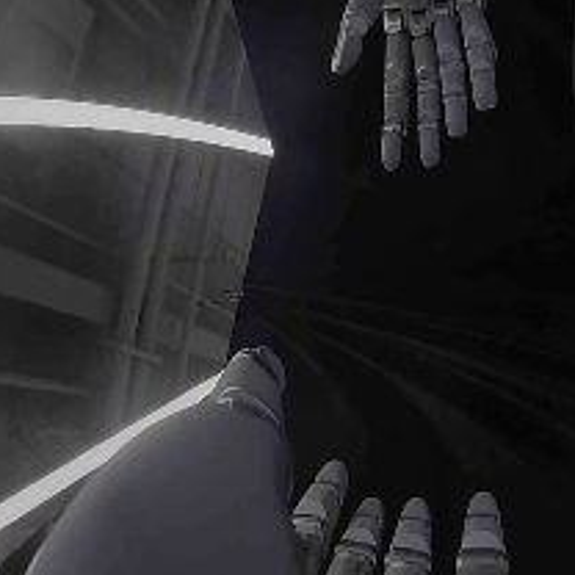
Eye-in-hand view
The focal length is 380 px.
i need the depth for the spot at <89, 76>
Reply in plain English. Measured from the camera, the spot at <89, 76> is 222 centimeters away.
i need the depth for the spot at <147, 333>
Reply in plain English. Measured from the camera, the spot at <147, 333> is 222 centimeters away.
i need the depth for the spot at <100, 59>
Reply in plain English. Measured from the camera, the spot at <100, 59> is 228 centimeters away.
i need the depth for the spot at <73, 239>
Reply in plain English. Measured from the camera, the spot at <73, 239> is 212 centimeters away.
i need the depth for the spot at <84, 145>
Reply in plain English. Measured from the camera, the spot at <84, 145> is 216 centimeters away.
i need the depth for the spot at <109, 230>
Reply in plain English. Measured from the camera, the spot at <109, 230> is 233 centimeters away.
